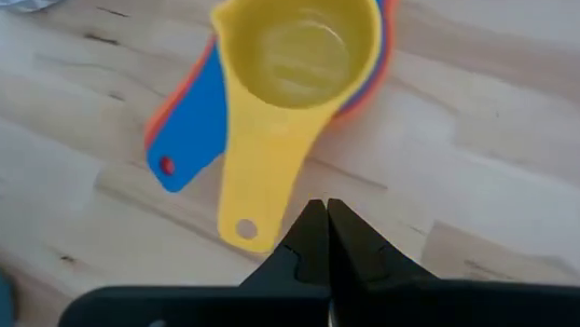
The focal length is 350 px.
Which is the more distant of the point at [275, 5] and the point at [148, 103]? Format: JSON

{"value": "point at [148, 103]"}

Which is the more distant of the point at [479, 198] and the point at [31, 114]? Format: JSON

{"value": "point at [31, 114]"}

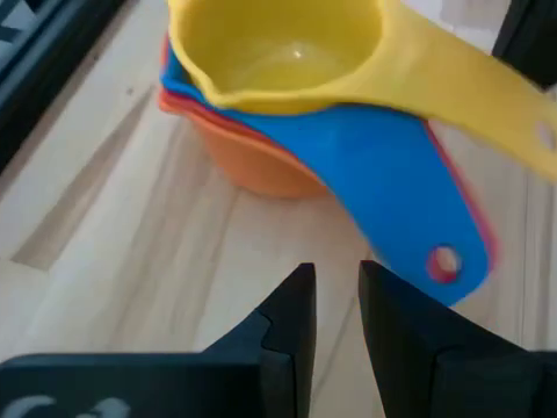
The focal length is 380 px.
Which is the more distant of the point at [258, 280] and the point at [449, 64]? Format: JSON

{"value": "point at [258, 280]"}

Which is the more distant of the point at [210, 258] and the point at [457, 296]? Format: JSON

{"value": "point at [210, 258]"}

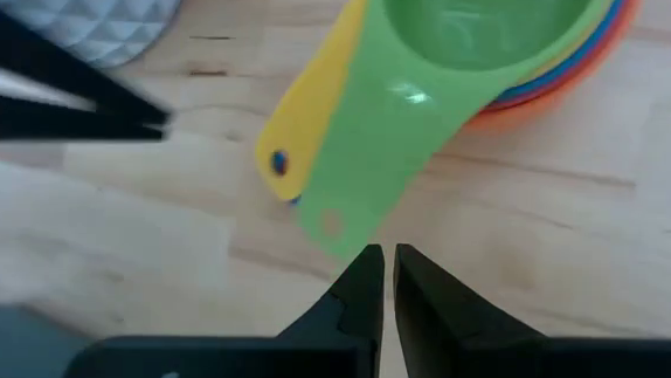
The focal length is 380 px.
Which is the more distant of the point at [330, 132] and the point at [514, 128]? Format: JSON

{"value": "point at [514, 128]"}

Which is the more distant of the point at [381, 105] and the point at [255, 14]? Format: JSON

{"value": "point at [255, 14]"}

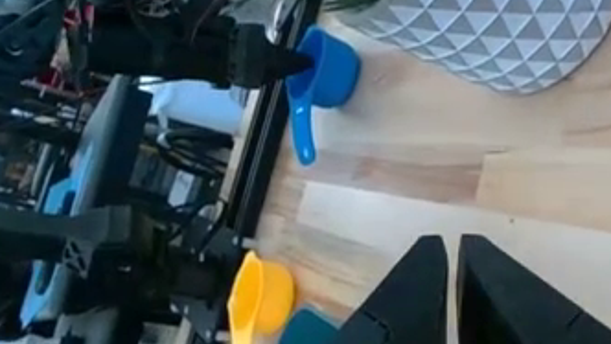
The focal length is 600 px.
Which is the more distant of the point at [179, 67] and the point at [28, 217]? Format: JSON

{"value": "point at [28, 217]"}

Which is the more distant of the point at [269, 238] and the point at [254, 30]? Format: JSON

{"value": "point at [269, 238]"}

